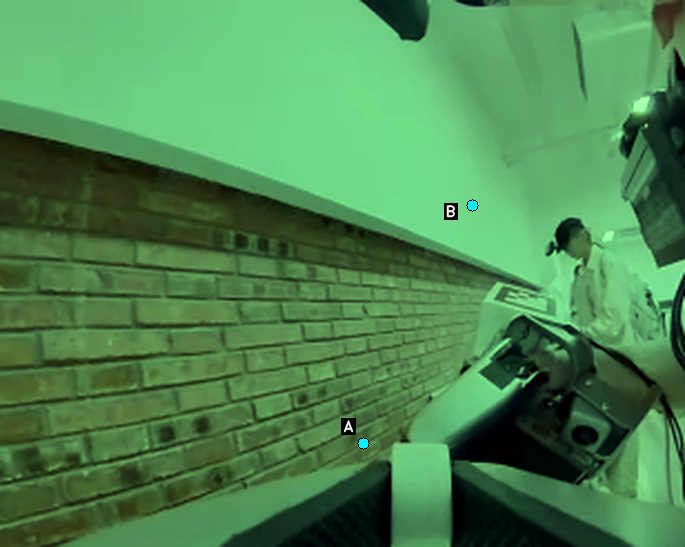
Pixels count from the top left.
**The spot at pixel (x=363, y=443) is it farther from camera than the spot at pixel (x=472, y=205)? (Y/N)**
N

